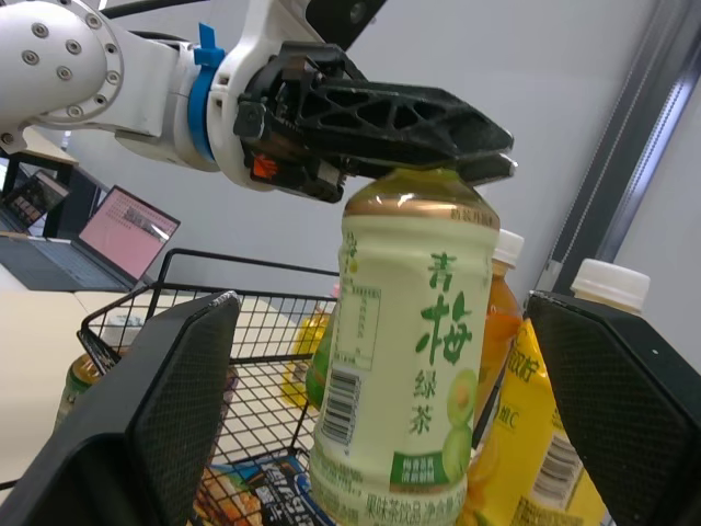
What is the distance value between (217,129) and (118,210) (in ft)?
3.817

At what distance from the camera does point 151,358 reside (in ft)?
0.221

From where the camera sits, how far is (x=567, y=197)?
0.705 m

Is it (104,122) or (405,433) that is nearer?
(405,433)

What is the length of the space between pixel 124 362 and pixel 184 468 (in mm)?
21

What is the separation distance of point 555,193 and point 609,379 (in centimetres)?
72.1

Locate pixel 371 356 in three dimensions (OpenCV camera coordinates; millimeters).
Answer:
(6, 28, 132)

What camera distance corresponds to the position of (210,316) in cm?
8.5

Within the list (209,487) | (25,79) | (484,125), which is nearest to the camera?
(484,125)

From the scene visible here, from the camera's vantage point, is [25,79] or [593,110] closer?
[25,79]

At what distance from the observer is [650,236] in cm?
64.1

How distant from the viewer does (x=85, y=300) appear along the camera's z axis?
0.639 m

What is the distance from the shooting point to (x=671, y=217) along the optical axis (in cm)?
62.6

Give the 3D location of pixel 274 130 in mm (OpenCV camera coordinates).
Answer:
(-27, -47, 151)

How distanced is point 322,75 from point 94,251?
1198mm

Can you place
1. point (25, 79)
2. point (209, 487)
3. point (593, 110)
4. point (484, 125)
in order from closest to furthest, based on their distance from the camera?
point (484, 125)
point (25, 79)
point (209, 487)
point (593, 110)

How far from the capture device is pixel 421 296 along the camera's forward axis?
0.127 m

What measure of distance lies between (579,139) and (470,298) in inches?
27.10

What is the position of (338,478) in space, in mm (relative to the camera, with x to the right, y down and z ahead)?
(-4, 66, 132)

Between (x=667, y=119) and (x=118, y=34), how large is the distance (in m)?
0.725

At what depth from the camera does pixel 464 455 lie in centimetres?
13.8

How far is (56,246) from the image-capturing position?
1.152 meters

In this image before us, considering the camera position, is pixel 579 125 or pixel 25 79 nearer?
pixel 25 79
